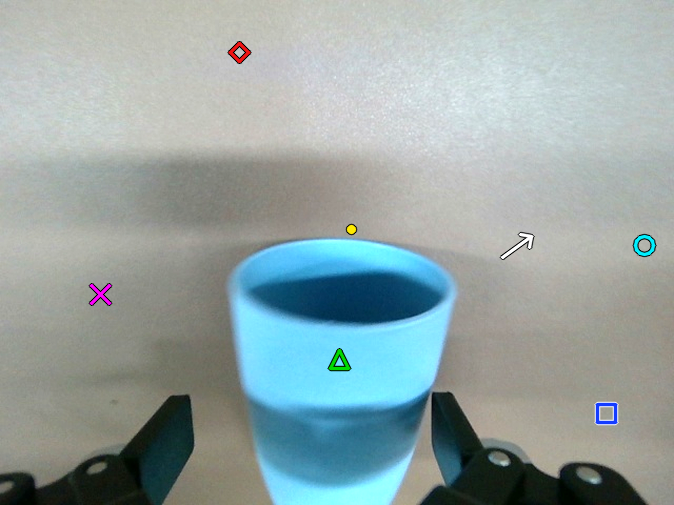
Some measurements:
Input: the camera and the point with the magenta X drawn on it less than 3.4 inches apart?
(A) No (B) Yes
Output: A
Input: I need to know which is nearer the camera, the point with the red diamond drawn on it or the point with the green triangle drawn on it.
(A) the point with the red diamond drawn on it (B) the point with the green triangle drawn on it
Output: B
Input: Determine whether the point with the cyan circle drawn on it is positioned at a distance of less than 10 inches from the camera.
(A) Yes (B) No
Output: A
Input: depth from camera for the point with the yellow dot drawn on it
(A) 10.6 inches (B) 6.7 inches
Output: B
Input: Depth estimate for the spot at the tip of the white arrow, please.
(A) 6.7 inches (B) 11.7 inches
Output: A
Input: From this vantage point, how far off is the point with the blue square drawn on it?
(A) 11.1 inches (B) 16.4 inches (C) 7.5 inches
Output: C
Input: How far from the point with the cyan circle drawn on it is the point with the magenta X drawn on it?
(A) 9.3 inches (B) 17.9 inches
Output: A
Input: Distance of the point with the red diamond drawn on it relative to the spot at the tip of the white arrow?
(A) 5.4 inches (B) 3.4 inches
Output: A
